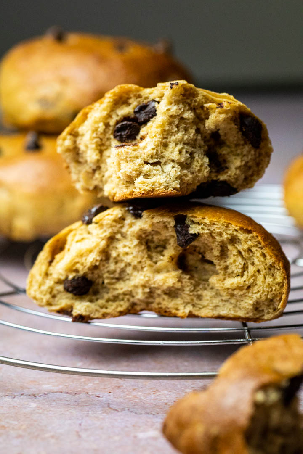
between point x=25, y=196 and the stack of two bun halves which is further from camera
point x=25, y=196
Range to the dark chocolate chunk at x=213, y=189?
10.9 inches
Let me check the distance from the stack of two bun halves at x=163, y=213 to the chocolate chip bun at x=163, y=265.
0.8 inches
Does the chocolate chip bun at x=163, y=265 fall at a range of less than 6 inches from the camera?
no
